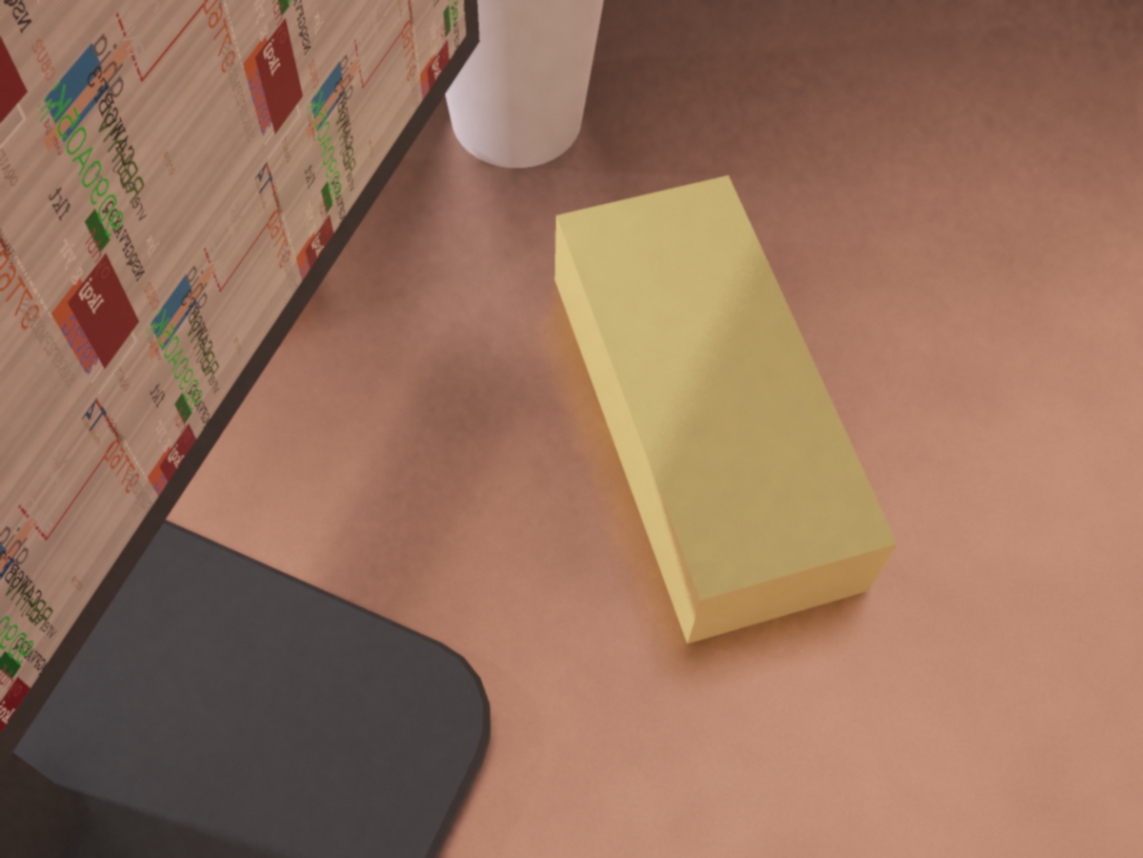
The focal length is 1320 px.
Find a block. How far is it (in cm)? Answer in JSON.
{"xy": [716, 410], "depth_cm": 39.1}
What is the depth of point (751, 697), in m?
0.387
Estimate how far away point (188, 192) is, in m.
0.264
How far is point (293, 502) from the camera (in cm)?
41.3
